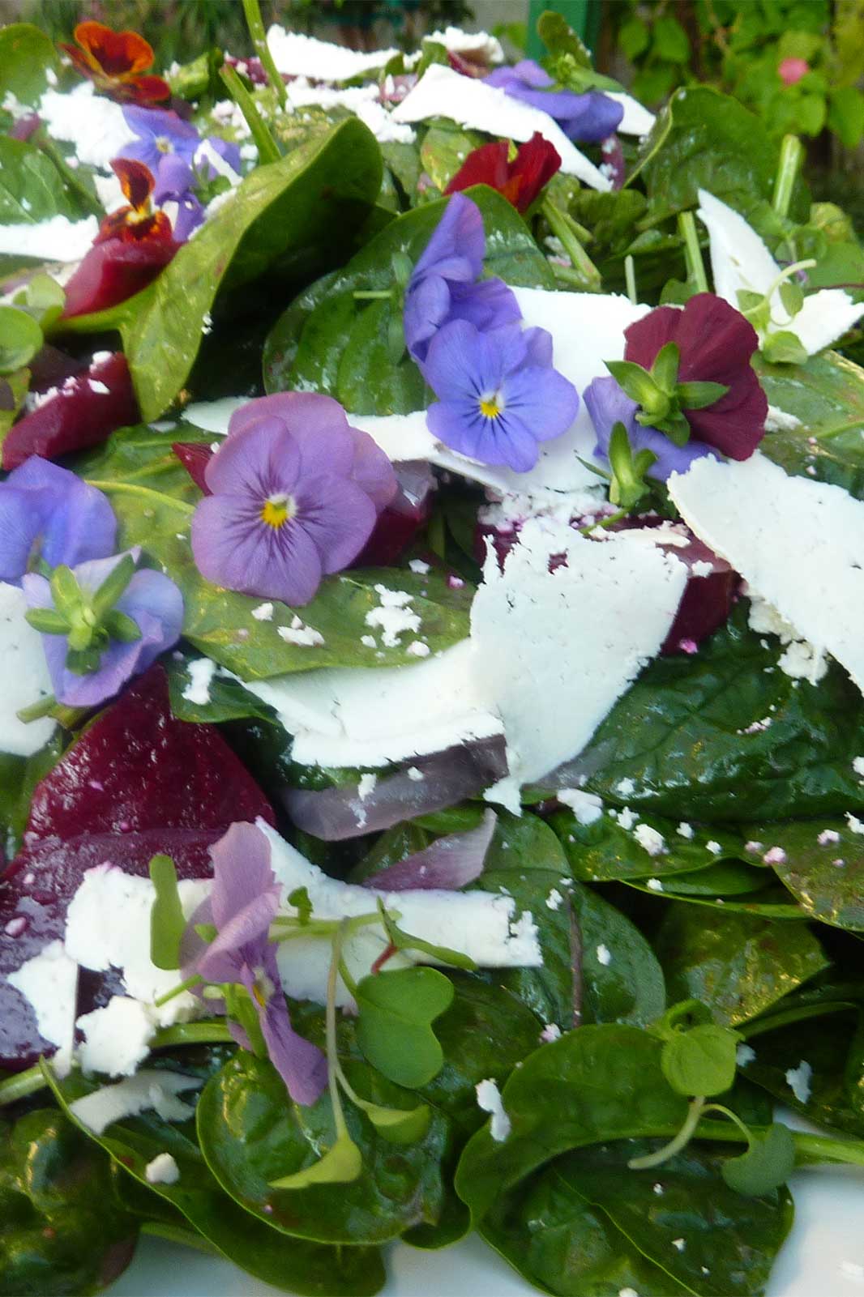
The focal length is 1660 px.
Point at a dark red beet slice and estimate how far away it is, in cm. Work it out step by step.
Position in the image: (116, 273)
Opposite edges: (66, 301), (173, 240)
Span in the image = sqrt((173 - 66)**2 + (301 - 240)**2) = 123 px
Real span ~ 2.2 cm
Depth = focal length * real span / span in the image = 1660 * 2.2 / 123 = 29.7 cm
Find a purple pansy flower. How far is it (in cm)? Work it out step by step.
Position in the image: (253, 953)
Opposite edges: (220, 839), (295, 1102)
Span in the image = sqrt((295 - 220)**2 + (1102 - 839)**2) = 273 px
Real span ~ 3.8 cm
Depth = focal length * real span / span in the image = 1660 * 3.8 / 273 = 23.1 cm
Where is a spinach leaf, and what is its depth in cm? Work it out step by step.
Position in the image: (228, 614)
Opposite edges: (77, 466), (415, 664)
Span in the image = sqrt((415 - 77)**2 + (664 - 466)**2) = 392 px
Real span ~ 6.2 cm
Depth = focal length * real span / span in the image = 1660 * 6.2 / 392 = 26.3 cm
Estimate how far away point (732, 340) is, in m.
0.271
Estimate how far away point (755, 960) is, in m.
0.257
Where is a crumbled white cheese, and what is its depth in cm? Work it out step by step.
Position in the image: (415, 919)
Opposite edges: (283, 910), (535, 936)
Span in the image = sqrt((535 - 283)**2 + (936 - 910)**2) = 253 px
Real span ~ 3.8 cm
Depth = focal length * real span / span in the image = 1660 * 3.8 / 253 = 24.9 cm
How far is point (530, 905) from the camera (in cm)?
25.5
